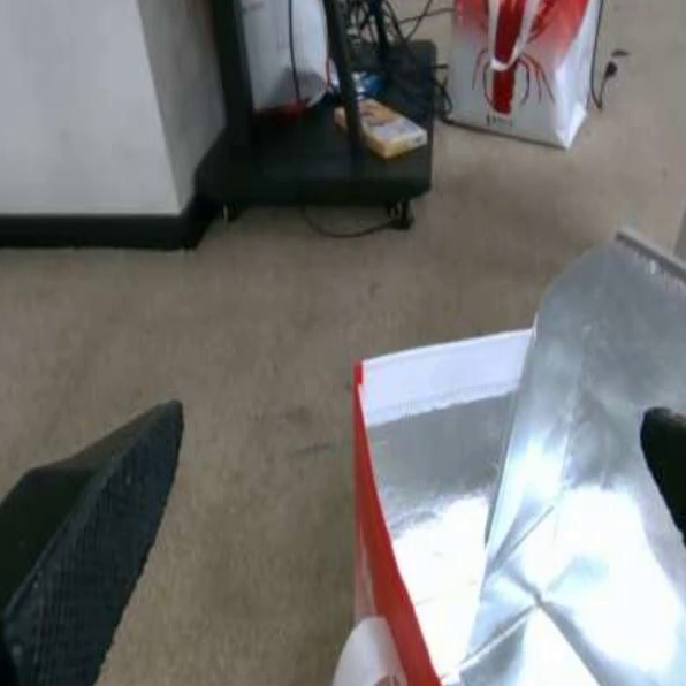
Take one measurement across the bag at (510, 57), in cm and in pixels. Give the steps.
Physical size: about 29.4 cm
Opposite edges: (451, 52), (592, 64)
Size in the image = sqrt((592 - 451)^2 + (64 - 52)^2) = 142 px
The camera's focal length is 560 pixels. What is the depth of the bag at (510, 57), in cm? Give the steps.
Distance from the camera = focal length * physical size / size in the image = 560 * 29.4 / 142 = 115.9 cm
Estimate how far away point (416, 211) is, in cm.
100.3
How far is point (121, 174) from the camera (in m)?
0.90
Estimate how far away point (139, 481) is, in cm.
9.7
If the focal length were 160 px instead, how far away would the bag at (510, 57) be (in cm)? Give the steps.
Distance from the camera = focal length * physical size / size in the image = 160 * 29.4 / 142 = 33.1 cm
